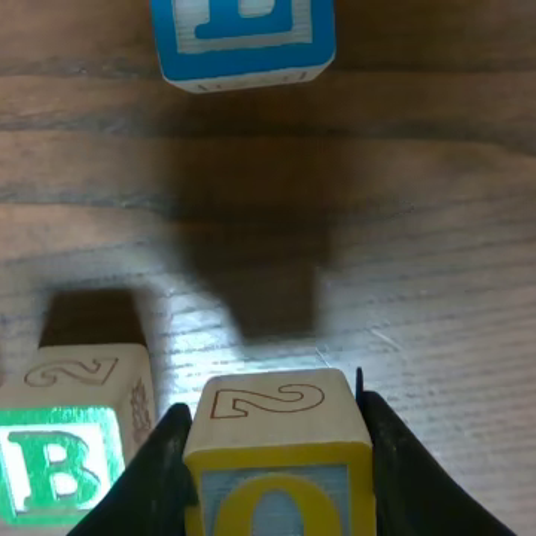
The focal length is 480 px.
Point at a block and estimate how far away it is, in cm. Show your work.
Position in the image: (279, 453)
Edge pixels: (185, 452), (371, 452)
Apparent size = 371 - 185 = 186 px
True size ≈ 3.0 cm
Depth = focal length * true size / apparent size = 480 * 3.0 / 186 = 7.7 cm
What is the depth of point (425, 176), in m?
0.117
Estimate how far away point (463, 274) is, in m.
0.124
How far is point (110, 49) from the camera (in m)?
0.109
